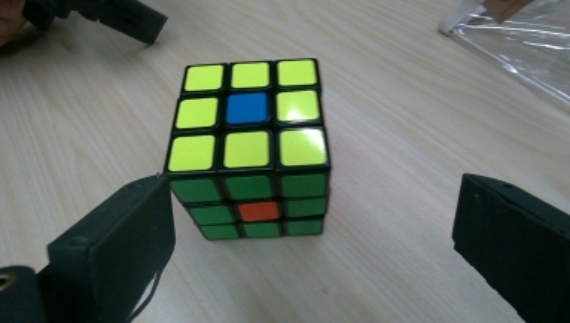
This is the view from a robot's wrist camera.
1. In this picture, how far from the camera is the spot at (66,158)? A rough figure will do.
19 centimetres
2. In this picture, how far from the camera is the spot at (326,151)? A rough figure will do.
11 centimetres
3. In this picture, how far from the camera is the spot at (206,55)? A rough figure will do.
23 centimetres
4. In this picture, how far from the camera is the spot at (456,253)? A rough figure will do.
14 centimetres
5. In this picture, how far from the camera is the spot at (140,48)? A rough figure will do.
24 centimetres
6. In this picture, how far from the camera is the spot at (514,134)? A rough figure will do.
18 centimetres
